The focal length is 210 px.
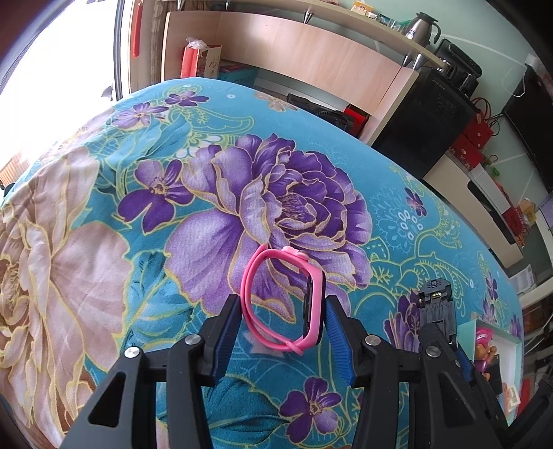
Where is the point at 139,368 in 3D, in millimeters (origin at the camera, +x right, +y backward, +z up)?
(-50, -53, -44)

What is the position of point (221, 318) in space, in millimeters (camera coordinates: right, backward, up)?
(-27, -91, -34)

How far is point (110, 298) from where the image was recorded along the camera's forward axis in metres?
0.106

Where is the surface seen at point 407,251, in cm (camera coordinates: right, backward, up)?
(14.0, -20.5, -0.9)

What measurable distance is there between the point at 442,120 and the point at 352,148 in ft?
3.185

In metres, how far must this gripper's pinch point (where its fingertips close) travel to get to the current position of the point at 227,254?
0.050

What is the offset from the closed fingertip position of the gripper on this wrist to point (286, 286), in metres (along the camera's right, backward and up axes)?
(0.004, -0.021, 0.004)

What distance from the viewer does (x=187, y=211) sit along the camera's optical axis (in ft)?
0.509

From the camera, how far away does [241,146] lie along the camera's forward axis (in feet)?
0.689

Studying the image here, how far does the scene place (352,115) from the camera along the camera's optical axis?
1083mm

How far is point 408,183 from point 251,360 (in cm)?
30.5

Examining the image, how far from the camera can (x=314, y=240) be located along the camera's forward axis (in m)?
0.178

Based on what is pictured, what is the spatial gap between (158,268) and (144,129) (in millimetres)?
178

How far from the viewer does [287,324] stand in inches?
5.36

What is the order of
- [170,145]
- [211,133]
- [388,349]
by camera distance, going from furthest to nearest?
[211,133] → [170,145] → [388,349]

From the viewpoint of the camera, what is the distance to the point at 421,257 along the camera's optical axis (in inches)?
8.19

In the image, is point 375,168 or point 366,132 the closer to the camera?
point 375,168

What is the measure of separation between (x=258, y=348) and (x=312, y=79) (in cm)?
138.9

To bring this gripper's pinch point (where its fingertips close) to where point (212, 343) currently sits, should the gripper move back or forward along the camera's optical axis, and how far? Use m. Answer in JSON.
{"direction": "back", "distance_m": 0.057}

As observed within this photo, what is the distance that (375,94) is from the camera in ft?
2.991

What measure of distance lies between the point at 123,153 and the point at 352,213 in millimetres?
245

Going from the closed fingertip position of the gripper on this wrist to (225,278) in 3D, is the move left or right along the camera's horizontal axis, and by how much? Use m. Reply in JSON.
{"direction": "left", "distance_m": 0.037}

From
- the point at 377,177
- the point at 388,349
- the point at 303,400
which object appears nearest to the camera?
the point at 388,349

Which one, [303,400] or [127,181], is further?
[127,181]

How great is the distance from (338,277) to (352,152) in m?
0.192

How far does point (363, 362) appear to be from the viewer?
6.6cm

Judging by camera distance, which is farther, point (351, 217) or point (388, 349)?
point (351, 217)
